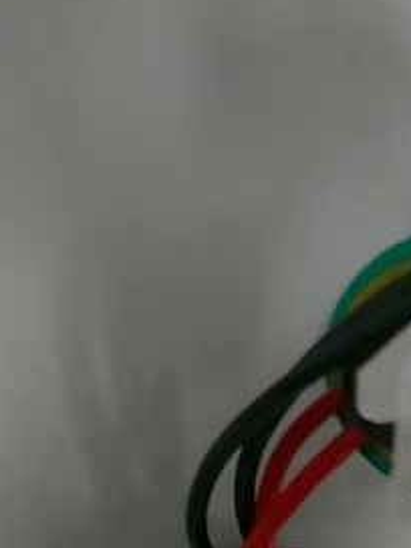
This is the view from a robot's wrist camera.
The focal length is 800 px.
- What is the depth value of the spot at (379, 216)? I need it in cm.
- roughly 8.5 cm
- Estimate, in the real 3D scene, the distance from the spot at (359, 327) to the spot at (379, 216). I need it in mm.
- roughly 17 mm
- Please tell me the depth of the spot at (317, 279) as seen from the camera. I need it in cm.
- roughly 8.7 cm
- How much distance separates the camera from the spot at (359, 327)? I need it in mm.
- roughly 73 mm
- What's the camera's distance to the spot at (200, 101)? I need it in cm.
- roughly 8.4 cm
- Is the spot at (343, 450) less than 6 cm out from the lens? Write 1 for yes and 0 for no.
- 0
